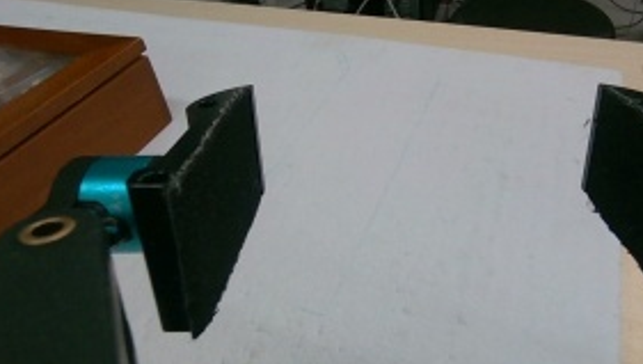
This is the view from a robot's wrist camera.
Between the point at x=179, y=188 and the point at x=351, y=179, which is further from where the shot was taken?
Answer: The point at x=351, y=179
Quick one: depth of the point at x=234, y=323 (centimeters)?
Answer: Approx. 23 cm
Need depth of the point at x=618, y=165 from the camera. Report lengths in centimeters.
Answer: Approx. 9 cm
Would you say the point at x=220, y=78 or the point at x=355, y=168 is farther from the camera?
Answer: The point at x=220, y=78
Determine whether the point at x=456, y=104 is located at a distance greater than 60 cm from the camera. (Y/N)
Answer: N
